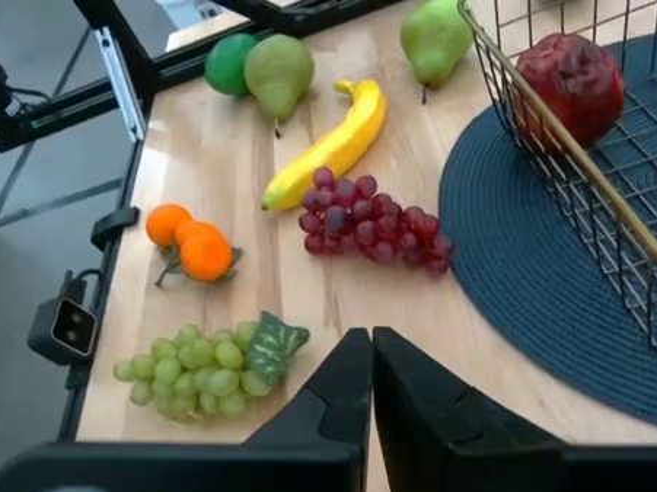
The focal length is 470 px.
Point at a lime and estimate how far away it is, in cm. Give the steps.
Position in the image: (225, 77)
Endpoints: (224, 94), (233, 35)
Apparent size = √((233 − 224)² + (94 − 35)²) = 60 px
True size ≈ 7.0 cm
Distance from the camera = focal length × true size / apparent size = 470 × 7.0 / 60 = 54.8 cm
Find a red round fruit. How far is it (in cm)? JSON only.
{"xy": [571, 72], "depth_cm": 32.6}
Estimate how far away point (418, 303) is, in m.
0.353
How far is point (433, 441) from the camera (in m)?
0.062
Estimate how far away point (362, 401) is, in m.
0.069
